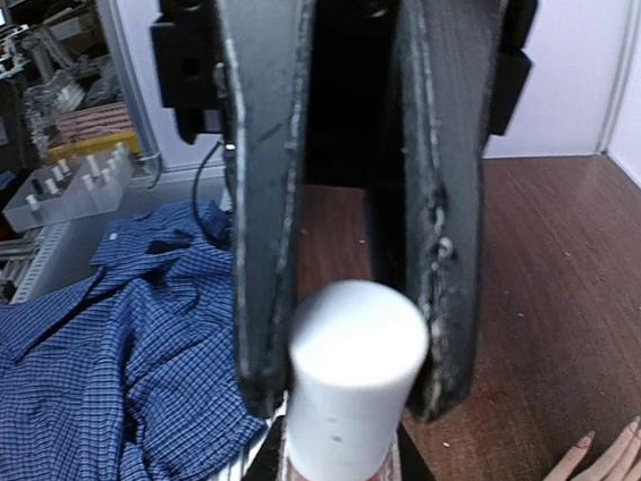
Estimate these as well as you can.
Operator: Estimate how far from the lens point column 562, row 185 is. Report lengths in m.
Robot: That's 0.622 meters.
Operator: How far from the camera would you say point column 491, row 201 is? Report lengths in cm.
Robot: That's 60.2 centimeters.
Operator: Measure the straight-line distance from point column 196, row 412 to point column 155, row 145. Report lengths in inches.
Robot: Straight line: 21.9 inches.
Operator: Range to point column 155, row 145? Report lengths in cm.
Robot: Looks like 72.2 centimeters.
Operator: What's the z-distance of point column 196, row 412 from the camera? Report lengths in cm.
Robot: I'd estimate 36.4 centimeters.
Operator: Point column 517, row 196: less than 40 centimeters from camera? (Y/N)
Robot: N
